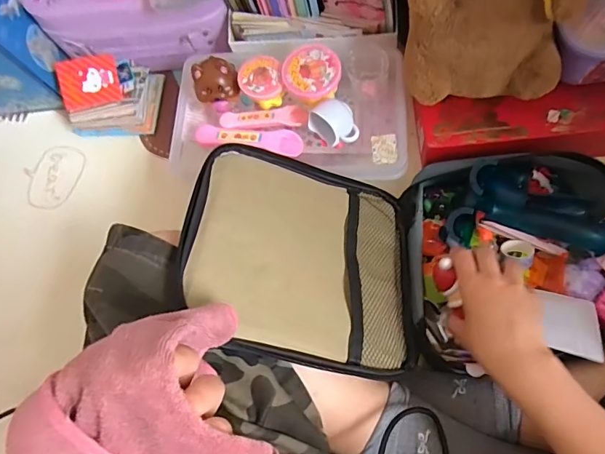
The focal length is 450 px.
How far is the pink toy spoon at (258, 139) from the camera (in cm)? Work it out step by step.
Opposite edges: (194, 131), (303, 145)
Physical span across the line of sight ~ 12.9 cm
Span in pixels = sqrt((303 - 194)**2 + (145 - 131)**2) = 110 px
Depth = focal length * physical span / span in pixels = 450 * 12.9 / 110 = 52.8 cm
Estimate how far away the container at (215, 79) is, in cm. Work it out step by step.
Opposite edges: (191, 75), (237, 75)
Physical span across the line of sight ~ 5.4 cm
Span in pixels = 237 - 191 = 46 px
Depth = focal length * physical span / span in pixels = 450 * 5.4 / 46 = 52.8 cm
